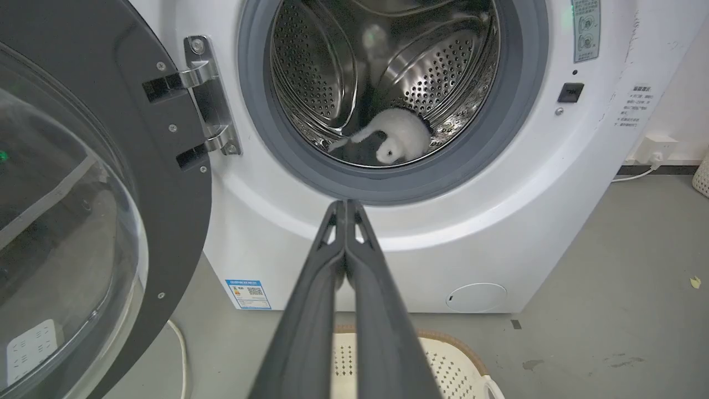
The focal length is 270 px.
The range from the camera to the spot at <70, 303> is 25.3 cm.
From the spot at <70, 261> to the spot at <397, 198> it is 37.5 cm.
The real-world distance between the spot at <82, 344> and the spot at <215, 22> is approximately 33.7 cm.
